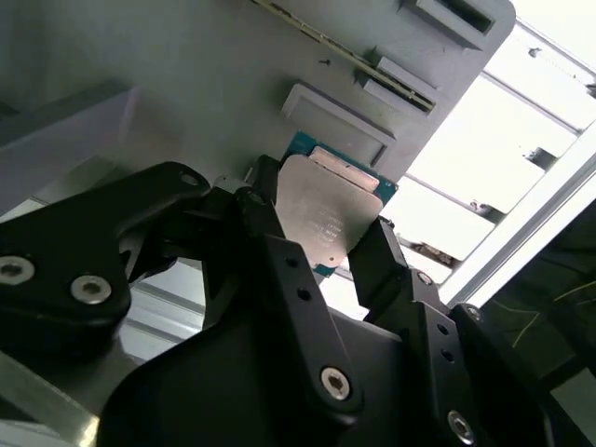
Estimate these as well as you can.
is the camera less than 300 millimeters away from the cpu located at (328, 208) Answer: yes
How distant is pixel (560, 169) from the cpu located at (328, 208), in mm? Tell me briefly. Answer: The real-world distance between the cpu located at (328, 208) and pixel (560, 169) is approximately 147 millimeters.
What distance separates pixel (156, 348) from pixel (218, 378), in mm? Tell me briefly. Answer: The direct distance between pixel (156, 348) and pixel (218, 378) works out to 258 millimeters.
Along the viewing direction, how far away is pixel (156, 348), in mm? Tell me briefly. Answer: Relative to the camera, pixel (156, 348) sits at a depth of 290 millimeters.
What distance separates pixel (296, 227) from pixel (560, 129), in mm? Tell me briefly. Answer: In the real scene, pixel (296, 227) and pixel (560, 129) are separated by 155 millimeters, point to point.
